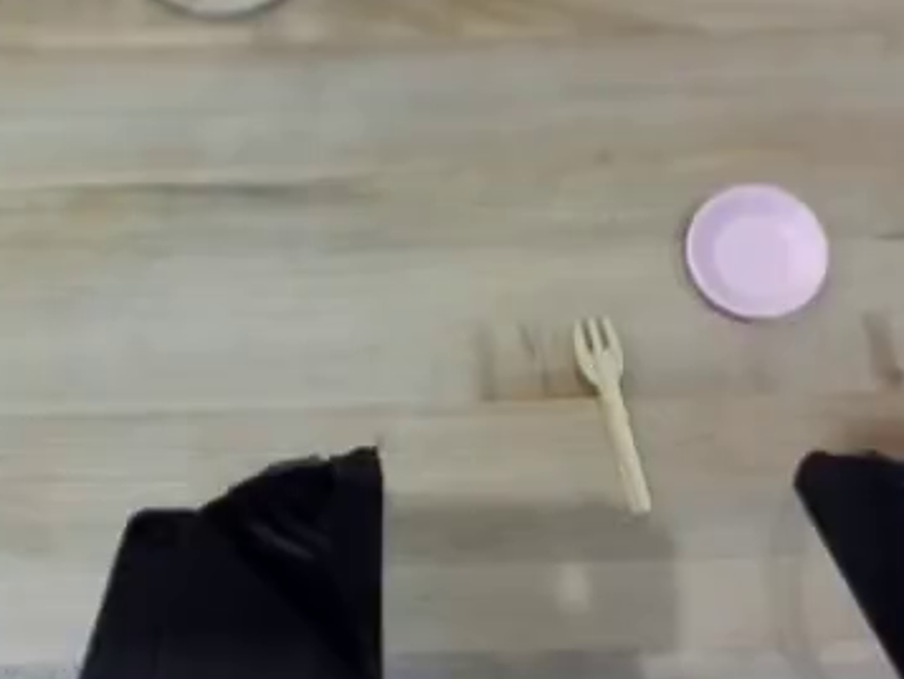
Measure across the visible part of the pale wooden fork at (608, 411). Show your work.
Real size ≈ 11.0 cm
Opposite edges: (591, 317), (628, 511)
Size in the image = √((628 - 591)² + (511 - 317)²) = 197 px
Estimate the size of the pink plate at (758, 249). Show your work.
Real size ≈ 8.1 cm
Opposite edges: (684, 250), (829, 250)
Size in the image = 829 - 684 = 145 px
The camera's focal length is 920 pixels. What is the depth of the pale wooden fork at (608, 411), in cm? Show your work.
Distance from the camera = focal length × real size / size in the image = 920 × 11.0 / 197 = 51.4 cm
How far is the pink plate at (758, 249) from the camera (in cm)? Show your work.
Distance from the camera = focal length × real size / size in the image = 920 × 8.1 / 145 = 51.4 cm
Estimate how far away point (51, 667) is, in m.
0.492
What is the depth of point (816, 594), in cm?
49.7
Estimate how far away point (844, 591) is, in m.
0.496
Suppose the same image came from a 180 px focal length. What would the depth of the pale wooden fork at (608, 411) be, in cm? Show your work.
Distance from the camera = focal length × real size / size in the image = 180 × 11.0 / 197 = 10.1 cm
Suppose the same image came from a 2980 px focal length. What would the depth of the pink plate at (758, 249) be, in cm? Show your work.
Distance from the camera = focal length × real size / size in the image = 2980 × 8.1 / 145 = 166.5 cm
